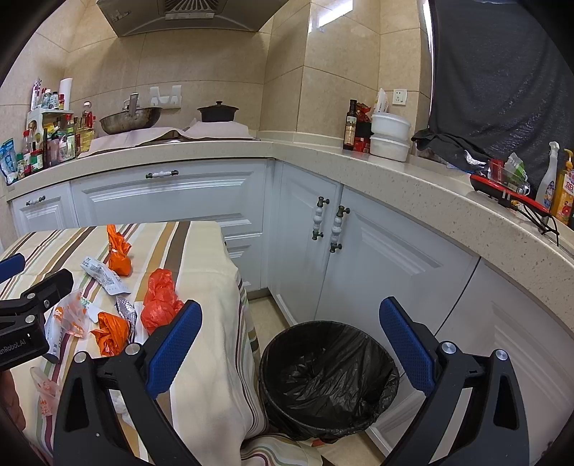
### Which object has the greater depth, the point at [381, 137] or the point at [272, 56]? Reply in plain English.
From the camera's viewpoint, the farther of the point at [381, 137] and the point at [272, 56] is the point at [272, 56].

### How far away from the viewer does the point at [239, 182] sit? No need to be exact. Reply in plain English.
The depth of the point at [239, 182] is 79 cm.

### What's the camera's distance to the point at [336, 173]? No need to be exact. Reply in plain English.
The camera is separated from the point at [336, 173] by 46 cm.

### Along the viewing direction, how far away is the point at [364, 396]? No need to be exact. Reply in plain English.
The image puts the point at [364, 396] at a depth of 37 cm.

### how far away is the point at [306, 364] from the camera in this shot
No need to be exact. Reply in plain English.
Along the camera's viewing axis, the point at [306, 364] is 49 cm out.

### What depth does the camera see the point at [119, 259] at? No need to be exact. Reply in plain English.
The z-distance from the camera to the point at [119, 259] is 27 cm.

